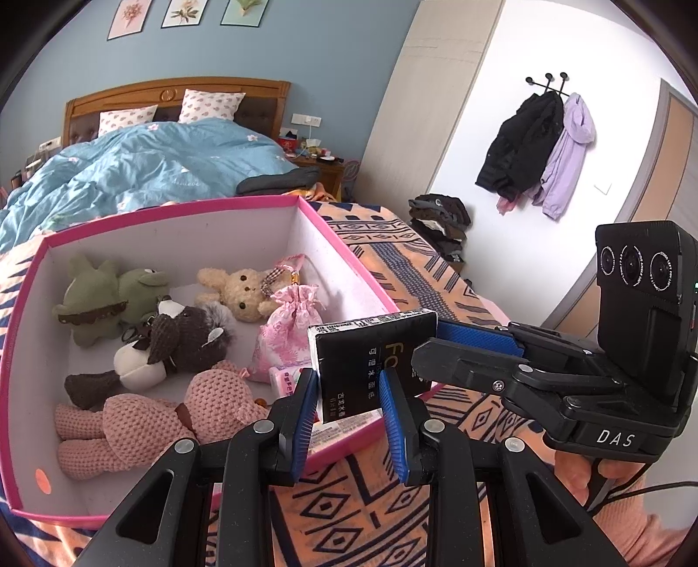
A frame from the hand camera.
farthest of the spot at (376, 331) and the spot at (298, 306) - The spot at (298, 306)
Euclidean distance the spot at (298, 306) to the spot at (534, 220) - 144.9cm
farther of the spot at (534, 220) and the spot at (335, 186) - The spot at (335, 186)
estimated depth of the spot at (285, 445) - 7.2cm
